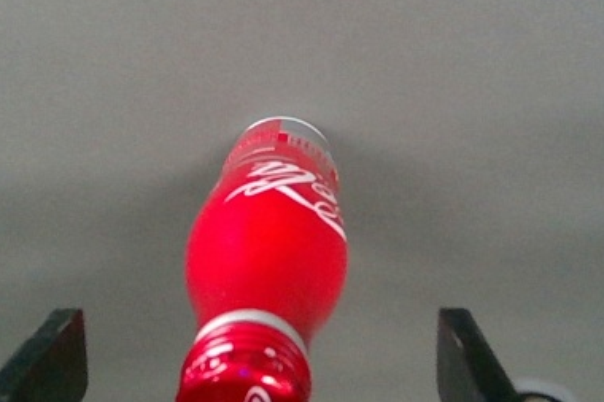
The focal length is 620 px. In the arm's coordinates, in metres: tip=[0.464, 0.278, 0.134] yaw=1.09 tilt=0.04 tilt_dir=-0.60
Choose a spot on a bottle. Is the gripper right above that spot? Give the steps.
Bottle: pixel (266, 243)
Where the gripper would land: (254, 320)
Offset right in the image ~ 0.002 m
Offset up in the image ~ 0.015 m
Image right, in the arm's axes = (cos(yaw), sin(yaw)) = (cos(1.09), sin(1.09)) = (0.462, 0.887)
Image up, in the arm's axes = (-sin(yaw), cos(yaw)) = (-0.887, 0.462)
Move = offset right * image right + offset up * image up = 0.002 * (0.462, 0.887) + 0.015 * (-0.887, 0.462) = (-0.012, 0.009) m
Goal = tip + move = (0.464, 0.278) + (-0.012, 0.009) = (0.452, 0.287) m
Distance to move = sqrt((-0.012)**2 + 0.009**2) = 0.015 m
Lined up (within 0.02 m)? 0.015 < 0.02, so yes
